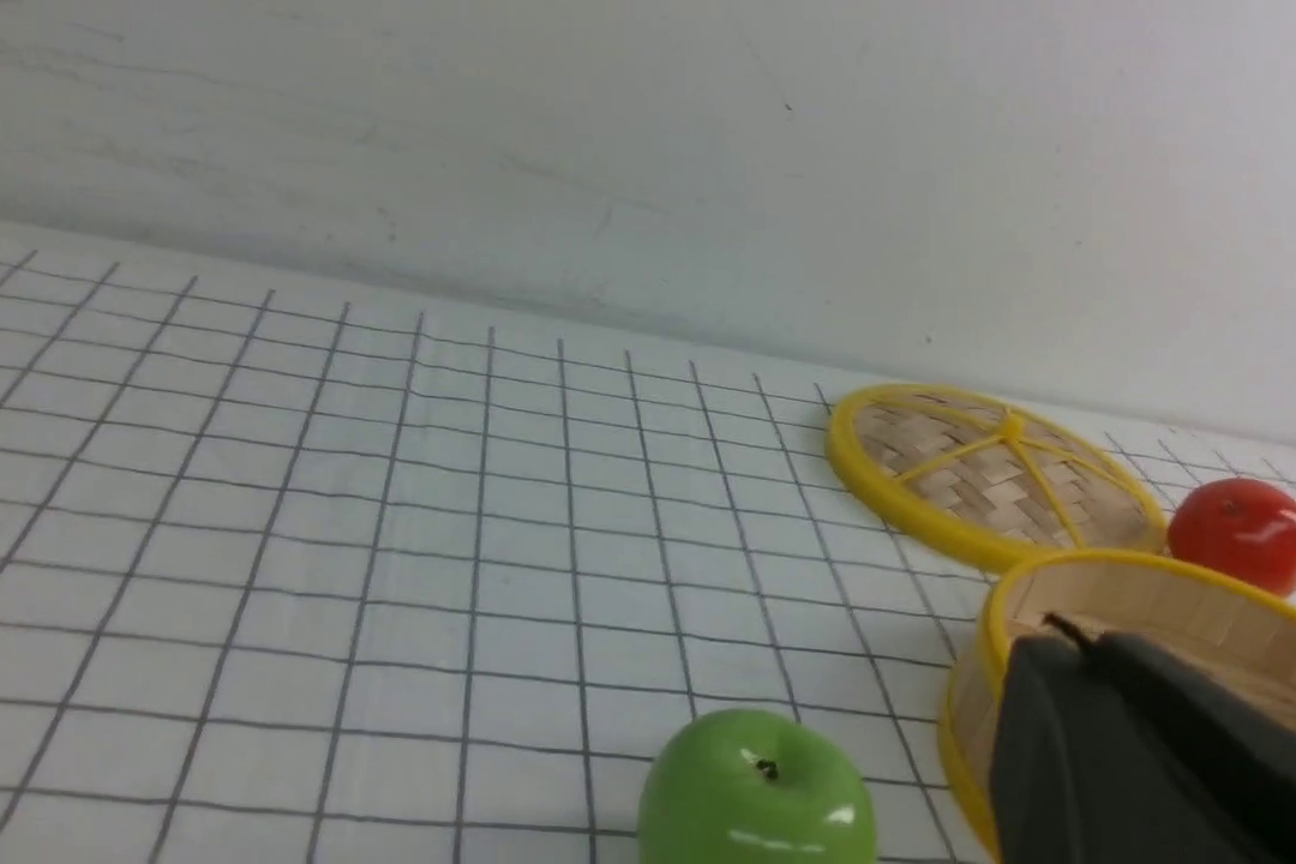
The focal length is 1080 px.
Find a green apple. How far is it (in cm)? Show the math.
Location: (754, 799)
Opposite edges: (645, 786), (864, 786)
Span in the image = 864 - 645 = 219 px
True span ≈ 7.1 cm
Depth = focal length * true span / span in the image = 1080 * 7.1 / 219 = 35.0 cm
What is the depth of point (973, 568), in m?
0.62
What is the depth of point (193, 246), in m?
0.74
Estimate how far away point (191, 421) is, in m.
0.55
